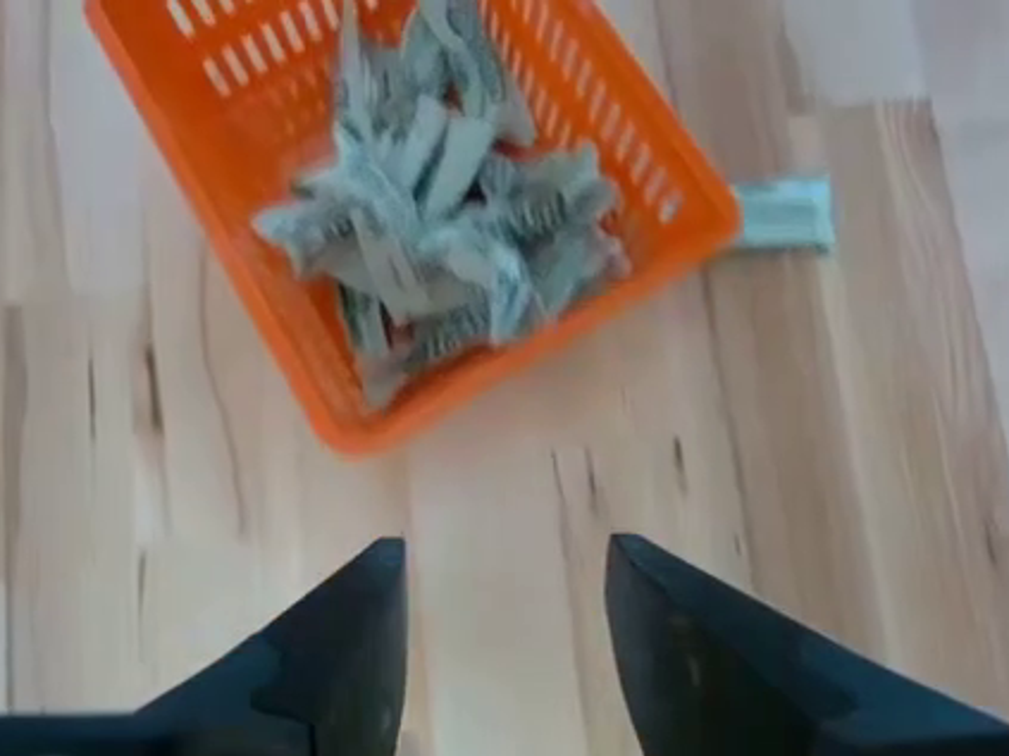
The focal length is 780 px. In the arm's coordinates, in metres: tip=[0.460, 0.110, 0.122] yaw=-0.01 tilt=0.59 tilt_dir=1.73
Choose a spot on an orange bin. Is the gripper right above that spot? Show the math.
Orange bin: at (225, 60)
Going straight down, the gripper lands at: (526, 596)
Offset right in the image ≈ -0.091 m
Offset up in the image ≈ 0.165 m
Image right, in the arm's axes = (cos(yaw), sin(yaw)) = (cos(-0.01), sin(-0.01)) = (1.000, -0.010)
Image up, in the arm's axes = (-sin(yaw), cos(yaw)) = (0.010, 1.000)
Move = offset right · image right + offset up · image up = -0.091 · (1.000, -0.010) + 0.165 · (0.010, 1.000) = (-0.089, 0.166) m
New position = tip + move = (0.460, 0.110) + (-0.089, 0.166) = (0.371, 0.276) m
Distance to move = √((-0.089)² + 0.166²) = 0.188 m
Lined up (within 0.02 m)? 0.188 ≥ 0.02, so no
